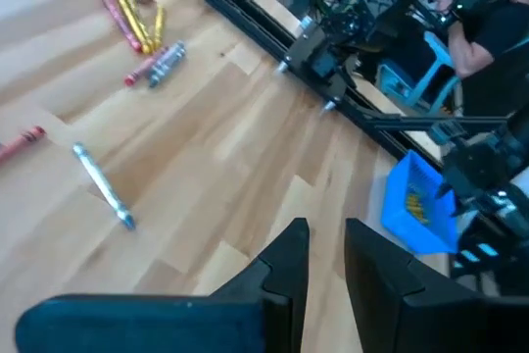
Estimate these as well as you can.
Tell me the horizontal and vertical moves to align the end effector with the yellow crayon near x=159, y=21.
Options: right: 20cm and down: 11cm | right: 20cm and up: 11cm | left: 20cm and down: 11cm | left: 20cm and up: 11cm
left: 20cm and up: 11cm
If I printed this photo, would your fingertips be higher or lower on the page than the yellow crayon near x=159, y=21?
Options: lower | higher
lower
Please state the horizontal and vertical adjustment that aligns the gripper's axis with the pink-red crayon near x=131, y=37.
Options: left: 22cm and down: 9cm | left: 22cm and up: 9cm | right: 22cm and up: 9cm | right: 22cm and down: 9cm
left: 22cm and up: 9cm
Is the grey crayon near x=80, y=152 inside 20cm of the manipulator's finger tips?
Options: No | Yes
No
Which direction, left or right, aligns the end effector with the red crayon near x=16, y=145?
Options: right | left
left
